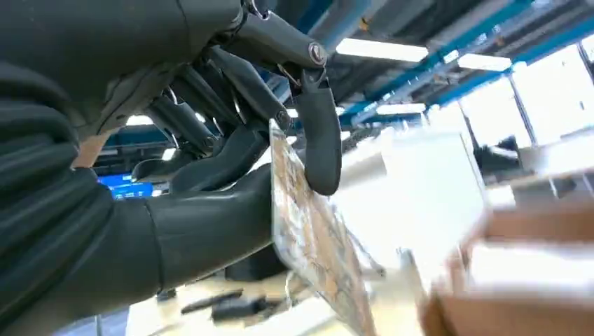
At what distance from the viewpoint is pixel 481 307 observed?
15.8 cm

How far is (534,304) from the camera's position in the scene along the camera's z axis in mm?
136

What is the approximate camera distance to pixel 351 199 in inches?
29.87

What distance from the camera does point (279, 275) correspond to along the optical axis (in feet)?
3.098

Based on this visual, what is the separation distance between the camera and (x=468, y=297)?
16.3 cm

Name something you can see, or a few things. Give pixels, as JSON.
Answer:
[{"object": "patterned card", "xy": [315, 245]}]

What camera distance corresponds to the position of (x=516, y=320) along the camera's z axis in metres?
0.145

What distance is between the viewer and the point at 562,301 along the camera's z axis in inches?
4.97

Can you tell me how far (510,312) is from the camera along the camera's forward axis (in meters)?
0.147
